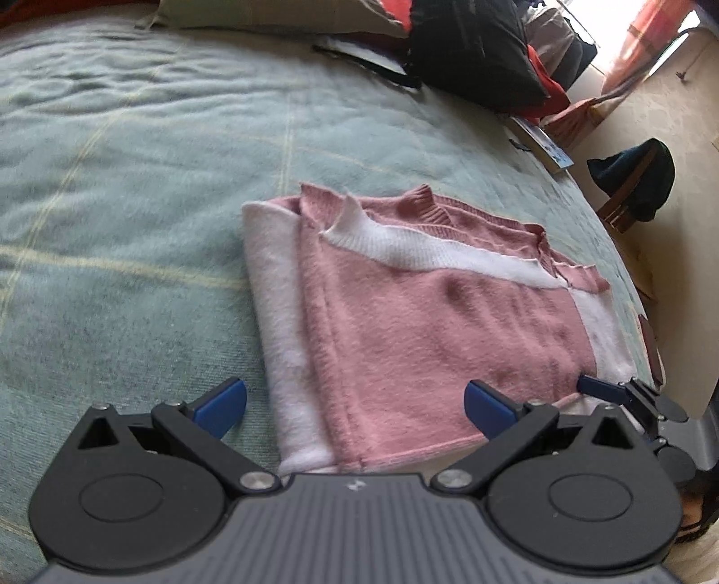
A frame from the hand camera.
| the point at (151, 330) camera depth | 5.5 inches |
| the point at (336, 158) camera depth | 11.0 inches |
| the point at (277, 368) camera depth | 5.7 inches |
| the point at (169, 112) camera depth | 8.6 inches |
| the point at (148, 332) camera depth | 5.4 inches |
